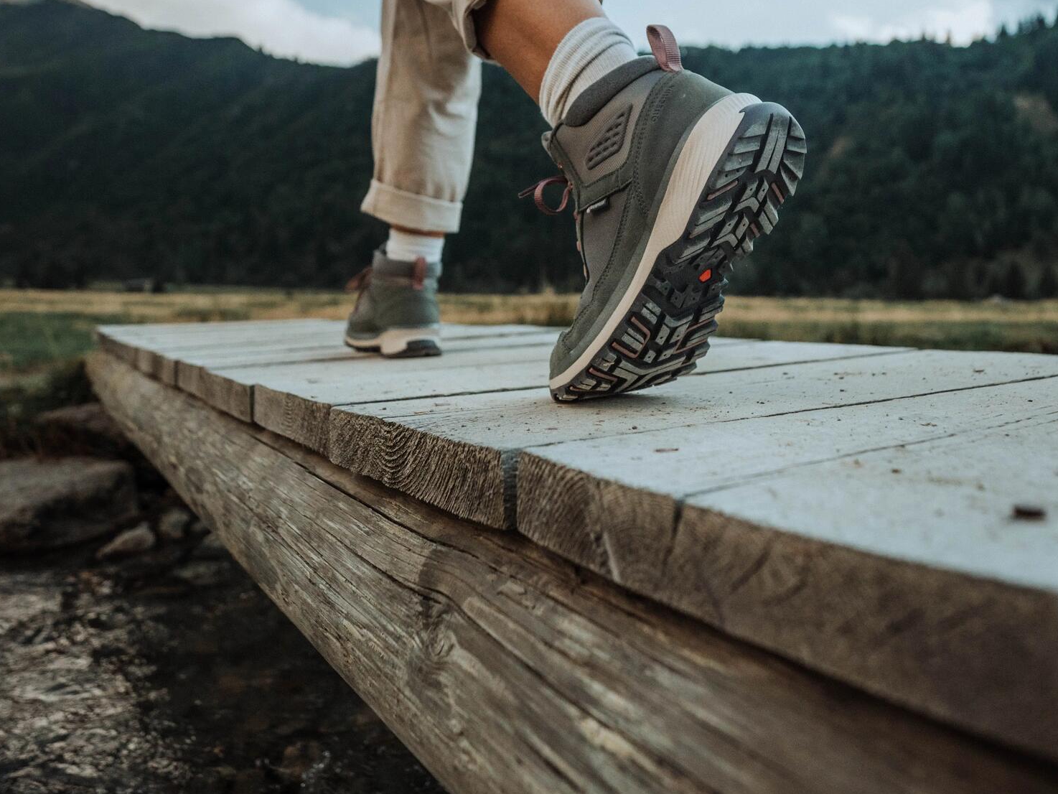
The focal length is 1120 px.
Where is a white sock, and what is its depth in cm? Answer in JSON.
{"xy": [582, 64], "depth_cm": 91.9}
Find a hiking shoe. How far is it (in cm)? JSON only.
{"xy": [659, 214], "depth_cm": 85.8}
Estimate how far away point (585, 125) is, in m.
0.915
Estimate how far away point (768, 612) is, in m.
0.529
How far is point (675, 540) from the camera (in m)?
0.576
